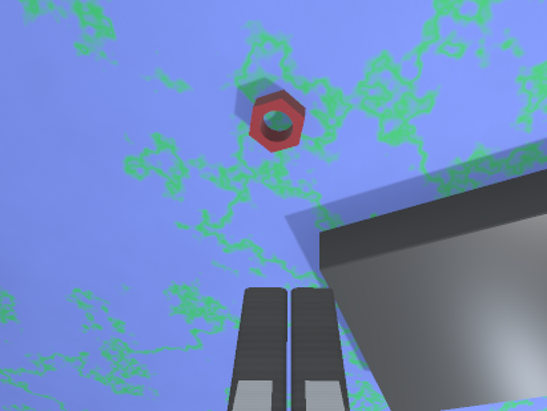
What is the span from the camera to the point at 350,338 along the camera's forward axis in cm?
29.8

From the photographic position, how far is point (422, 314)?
0.226 metres

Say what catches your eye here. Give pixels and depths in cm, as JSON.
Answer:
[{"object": "nut", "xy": [277, 136], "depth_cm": 20.0}, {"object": "box", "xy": [493, 289], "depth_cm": 21.0}]

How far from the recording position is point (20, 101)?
0.696ft

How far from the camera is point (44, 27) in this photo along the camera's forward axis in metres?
0.188

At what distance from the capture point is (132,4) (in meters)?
0.178

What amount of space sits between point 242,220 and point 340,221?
6.0 centimetres

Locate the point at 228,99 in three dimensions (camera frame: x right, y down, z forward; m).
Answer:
(-0.023, -0.055, 0.199)

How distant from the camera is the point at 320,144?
0.208 meters

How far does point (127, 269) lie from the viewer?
0.279 meters

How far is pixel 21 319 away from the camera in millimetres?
324

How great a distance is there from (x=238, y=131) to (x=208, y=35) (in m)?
0.050

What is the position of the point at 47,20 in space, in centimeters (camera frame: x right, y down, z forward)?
(-10.8, -8.8, 18.6)
